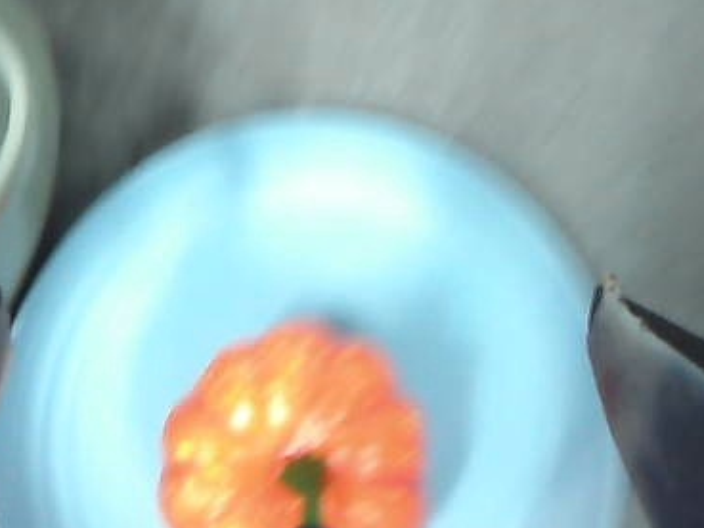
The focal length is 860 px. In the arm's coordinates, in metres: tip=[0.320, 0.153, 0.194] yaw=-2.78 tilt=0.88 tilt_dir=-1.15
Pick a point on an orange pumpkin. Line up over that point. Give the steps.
Orange pumpkin: at (295, 433)
Going straight down, the gripper lands at: (321, 443)
Error right in the picture ≈ -0.007 m
Error up in the picture ≈ 0.003 m
Picture right, in the arm's axes = (cos(yaw), sin(yaw)) = (cos(-2.78), sin(-2.78)) = (-0.935, -0.354)
Picture up, in the arm's axes = (-sin(yaw), cos(yaw)) = (0.354, -0.935)
Move = error right × picture right + error up × picture up = -0.007 × (-0.935, -0.354) + 0.003 × (0.354, -0.935) = (0.008, 0.000) m
New position = tip + move = (0.320, 0.153) + (0.008, 0.000) = (0.328, 0.153) m
Distance to move = √(0.008² + 0.000²) = 0.008 m
Lined up before moving (within 0.02 m)? 0.008 < 0.02, so yes
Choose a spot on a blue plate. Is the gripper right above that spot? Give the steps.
Blue plate: at (354, 220)
Going straight down, the gripper lands at: (321, 443)
Error right in the picture ≈ 0.011 m
Error up in the picture ≈ 0.086 m
Picture right, in the arm's axes = (cos(yaw), sin(yaw)) = (cos(-2.78), sin(-2.78)) = (-0.935, -0.354)
Picture up, in the arm's axes = (-sin(yaw), cos(yaw)) = (0.354, -0.935)
Move = error right × picture right + error up × picture up = 0.011 × (-0.935, -0.354) + 0.086 × (0.354, -0.935) = (0.020, -0.084) m
New position = tip + move = (0.320, 0.153) + (0.020, -0.084) = (0.340, 0.069) m
Distance to move = √(0.020² + (-0.084)²) = 0.086 m
Lined up (within 0.02 m)? 0.086 ≥ 0.02, so no
